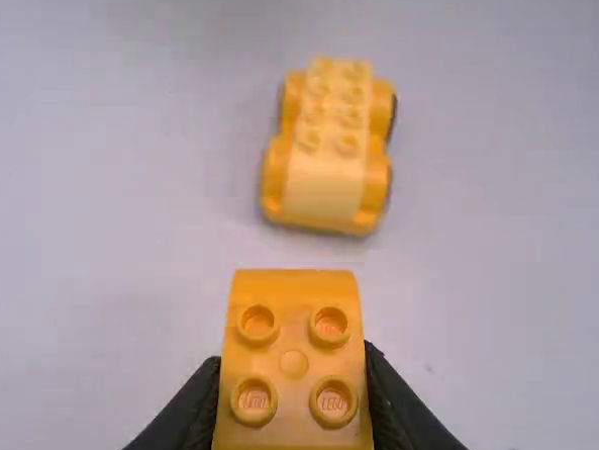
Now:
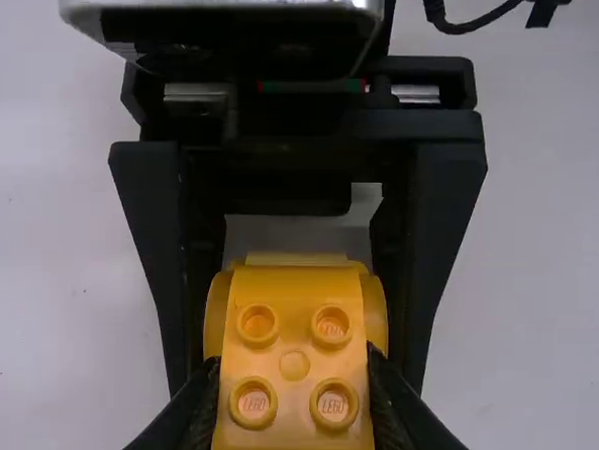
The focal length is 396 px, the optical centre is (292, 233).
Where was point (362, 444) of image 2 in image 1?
moved
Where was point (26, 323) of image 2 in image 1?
[182, 114]
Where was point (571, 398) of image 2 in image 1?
[525, 194]
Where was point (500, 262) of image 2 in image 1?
[495, 120]
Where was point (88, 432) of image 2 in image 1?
[223, 170]
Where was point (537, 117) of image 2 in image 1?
[546, 40]
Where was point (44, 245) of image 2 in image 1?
[190, 75]
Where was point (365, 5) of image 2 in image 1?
out of view
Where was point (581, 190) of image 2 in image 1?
[565, 88]
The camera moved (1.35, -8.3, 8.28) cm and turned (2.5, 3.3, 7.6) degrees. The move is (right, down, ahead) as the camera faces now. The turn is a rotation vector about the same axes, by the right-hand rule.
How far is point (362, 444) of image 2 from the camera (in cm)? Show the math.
In image 1: it moved, so can't triangulate
Depth ≈ 7.9 cm
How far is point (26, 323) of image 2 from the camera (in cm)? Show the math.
In image 1: (182, 114)
Lens distortion: small
With the camera's turn undone = (182, 114) rotated by (-2.5, -3.3, -7.6) degrees = (145, 148)
Shift in y = 148 - 323 = -175 px
Pixels from centre = 148 - 233 = -85 px
Depth = (focal length × move down - pixels from centre × move ahead) / shift = (396 × (-8.3) - (-85) × 8.28) / (-175) = (-3286.8 - (-703.8)) / (-175) = -2583 / (-175) = 14.8 cm
